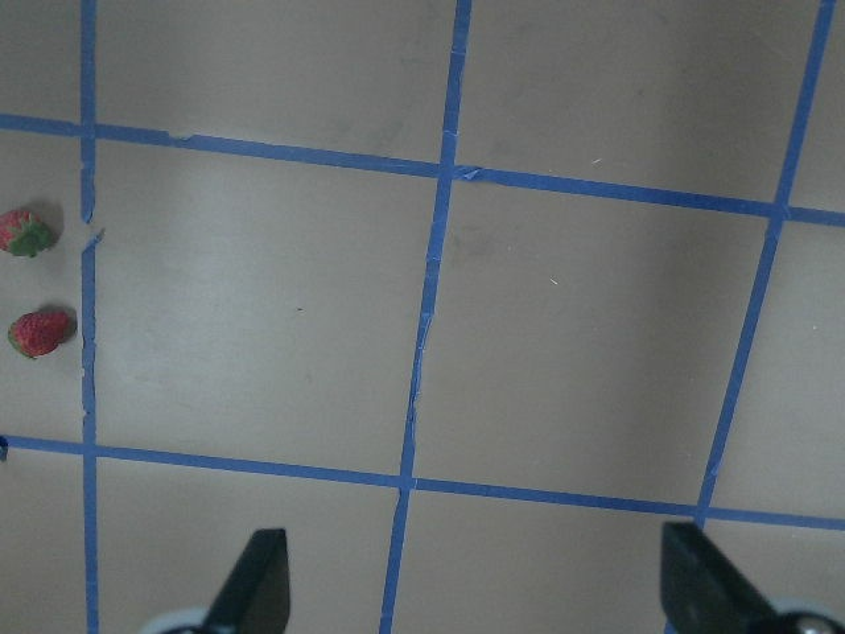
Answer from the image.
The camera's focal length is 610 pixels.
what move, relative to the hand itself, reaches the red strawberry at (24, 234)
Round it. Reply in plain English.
The hand-frame displacement from the fingertips to the red strawberry at (24, 234) is 28cm to the left, 9cm up and 25cm forward.
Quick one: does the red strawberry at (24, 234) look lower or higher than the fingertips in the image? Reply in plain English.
The red strawberry at (24, 234) is higher in the image.
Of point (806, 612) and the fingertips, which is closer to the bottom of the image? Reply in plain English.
Point (806, 612) is closer to the bottom edge than the fingertips.
